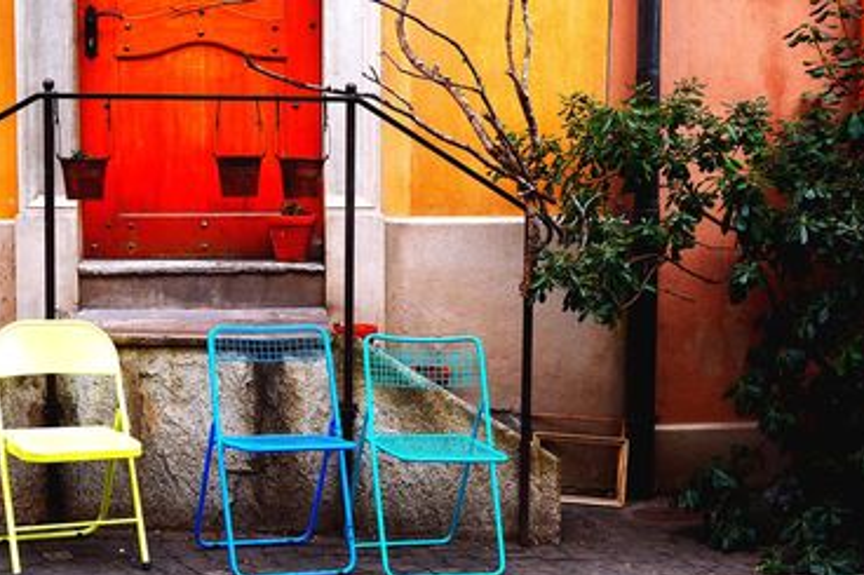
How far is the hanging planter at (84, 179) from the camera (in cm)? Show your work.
Edge pixels: (59, 161), (108, 161)
Actual size: about 22.9 cm
Apparent size = 108 - 59 = 49 px
Focal length: about 1400 px
Depth = focal length * actual size / apparent size = 1400 * 22.9 / 49 = 654.3 cm
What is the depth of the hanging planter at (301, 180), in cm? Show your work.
Edge pixels: (280, 166), (323, 166)
Actual size: about 20.4 cm
Apparent size = 323 - 280 = 43 px
Depth = focal length * actual size / apparent size = 1400 * 20.4 / 43 = 664.2 cm
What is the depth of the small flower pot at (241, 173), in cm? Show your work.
Edge pixels: (218, 176), (260, 176)
Actual size: about 19.8 cm
Apparent size = 260 - 218 = 42 px
Depth = focal length * actual size / apparent size = 1400 * 19.8 / 42 = 660.0 cm
